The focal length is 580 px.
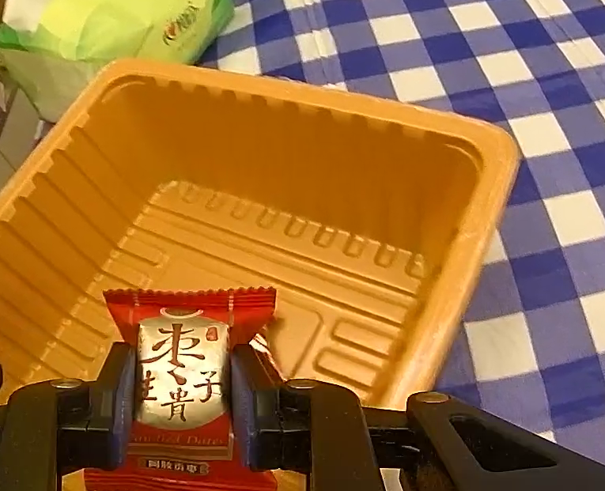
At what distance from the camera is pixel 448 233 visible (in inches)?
9.44

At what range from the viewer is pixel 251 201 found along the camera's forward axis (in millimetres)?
306

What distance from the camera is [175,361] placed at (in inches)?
5.28

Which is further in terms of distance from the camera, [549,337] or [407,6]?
[407,6]

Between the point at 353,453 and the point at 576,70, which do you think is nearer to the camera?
the point at 353,453

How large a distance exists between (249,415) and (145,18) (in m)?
0.289

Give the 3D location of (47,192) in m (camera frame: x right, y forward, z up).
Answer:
(-0.124, 0.270, 0.026)

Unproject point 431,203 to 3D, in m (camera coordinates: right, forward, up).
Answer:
(0.055, 0.249, 0.017)

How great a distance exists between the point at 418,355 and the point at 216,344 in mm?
70

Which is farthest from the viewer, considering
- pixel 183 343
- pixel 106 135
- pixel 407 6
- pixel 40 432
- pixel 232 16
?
pixel 232 16

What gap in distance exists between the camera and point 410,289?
263mm

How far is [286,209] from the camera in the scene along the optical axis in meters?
0.297

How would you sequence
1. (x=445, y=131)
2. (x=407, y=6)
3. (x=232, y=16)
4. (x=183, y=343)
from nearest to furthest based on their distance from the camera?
(x=183, y=343) → (x=445, y=131) → (x=407, y=6) → (x=232, y=16)

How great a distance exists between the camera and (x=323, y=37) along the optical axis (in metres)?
0.372

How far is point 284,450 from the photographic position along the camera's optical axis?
3.80 inches

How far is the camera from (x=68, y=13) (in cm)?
31.3

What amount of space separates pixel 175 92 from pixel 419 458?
0.770 feet

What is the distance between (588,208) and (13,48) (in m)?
0.342

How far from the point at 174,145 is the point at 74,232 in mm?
70

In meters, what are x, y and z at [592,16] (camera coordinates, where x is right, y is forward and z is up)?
(0.200, 0.340, 0.144)

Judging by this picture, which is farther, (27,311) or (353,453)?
(27,311)

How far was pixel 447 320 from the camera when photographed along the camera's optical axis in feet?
0.602

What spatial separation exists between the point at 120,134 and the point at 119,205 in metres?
0.038
